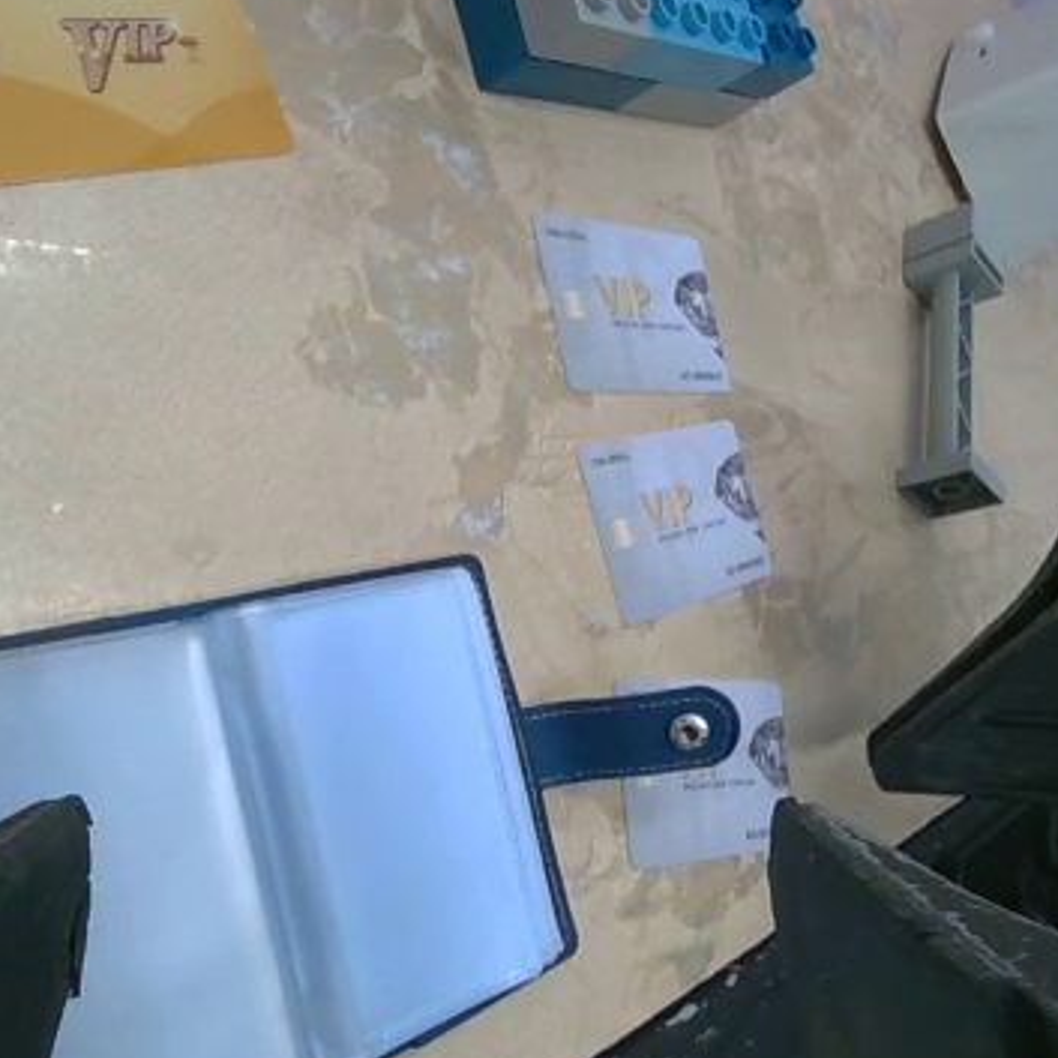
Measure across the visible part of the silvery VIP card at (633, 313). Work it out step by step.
True span ≈ 5.3 cm
Endpoints: (615, 225), (650, 389)
Span in pixels = √((650 − 615)² + (389 − 225)²) = 168 px
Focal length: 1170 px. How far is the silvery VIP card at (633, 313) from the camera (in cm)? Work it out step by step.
Depth = focal length × true span ÷ span in pixels = 1170 × 5.3 ÷ 168 = 36.9 cm
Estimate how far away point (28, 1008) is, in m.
0.126
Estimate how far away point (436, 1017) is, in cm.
24.9
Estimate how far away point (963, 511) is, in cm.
48.3
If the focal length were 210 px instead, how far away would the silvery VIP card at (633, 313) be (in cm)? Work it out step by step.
Depth = focal length × true span ÷ span in pixels = 210 × 5.3 ÷ 168 = 6.6 cm
